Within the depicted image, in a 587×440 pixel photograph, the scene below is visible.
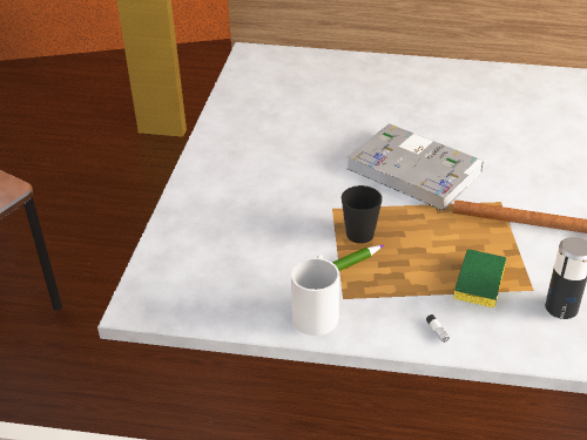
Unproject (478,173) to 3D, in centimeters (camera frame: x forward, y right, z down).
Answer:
(161.7, 35.7, -9.1)

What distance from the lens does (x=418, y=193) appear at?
1.555 metres

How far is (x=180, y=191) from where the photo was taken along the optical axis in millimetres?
1596

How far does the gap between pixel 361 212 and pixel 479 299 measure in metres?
0.243

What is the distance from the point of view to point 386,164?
160.1 centimetres

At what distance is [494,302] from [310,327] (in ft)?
0.981

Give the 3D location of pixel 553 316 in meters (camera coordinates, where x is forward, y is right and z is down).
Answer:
(1.320, 0.412, 0.153)

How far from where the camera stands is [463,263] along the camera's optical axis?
1390mm

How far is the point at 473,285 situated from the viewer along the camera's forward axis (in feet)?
4.423

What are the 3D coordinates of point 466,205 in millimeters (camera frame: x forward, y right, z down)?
(1509, 312, -25)

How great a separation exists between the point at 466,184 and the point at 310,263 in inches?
17.19

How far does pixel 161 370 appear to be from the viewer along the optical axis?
2443mm

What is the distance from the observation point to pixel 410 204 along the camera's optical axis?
155.3cm

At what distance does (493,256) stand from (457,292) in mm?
106

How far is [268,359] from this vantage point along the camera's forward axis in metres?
2.463

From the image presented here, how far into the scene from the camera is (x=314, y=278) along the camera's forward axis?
4.348ft

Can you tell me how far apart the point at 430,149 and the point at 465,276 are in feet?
1.170

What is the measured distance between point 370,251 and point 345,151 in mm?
320
